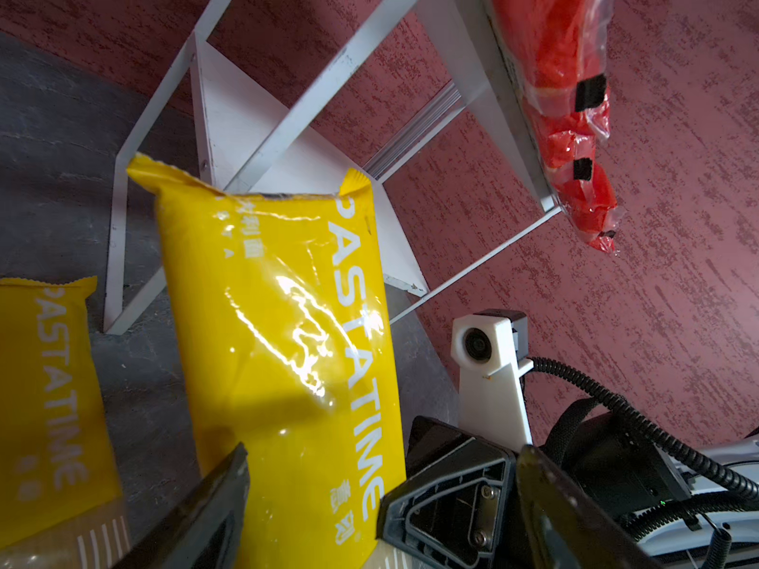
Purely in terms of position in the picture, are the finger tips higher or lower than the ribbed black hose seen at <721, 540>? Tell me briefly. The finger tips are higher in the picture.
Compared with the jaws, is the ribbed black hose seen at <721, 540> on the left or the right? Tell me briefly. Right, judging by the image.
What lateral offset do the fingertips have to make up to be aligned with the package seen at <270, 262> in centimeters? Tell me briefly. From here, 3.7cm to the left.
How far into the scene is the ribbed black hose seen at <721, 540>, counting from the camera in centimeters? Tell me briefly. The depth is 24.6cm.
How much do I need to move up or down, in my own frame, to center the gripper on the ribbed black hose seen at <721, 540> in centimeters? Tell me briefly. That's 19.0cm down, gripper frame.
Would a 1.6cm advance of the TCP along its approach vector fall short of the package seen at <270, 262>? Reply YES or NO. YES
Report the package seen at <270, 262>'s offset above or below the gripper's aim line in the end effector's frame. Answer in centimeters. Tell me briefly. You'd move 4.6cm up.
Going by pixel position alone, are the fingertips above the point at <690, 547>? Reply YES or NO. YES.
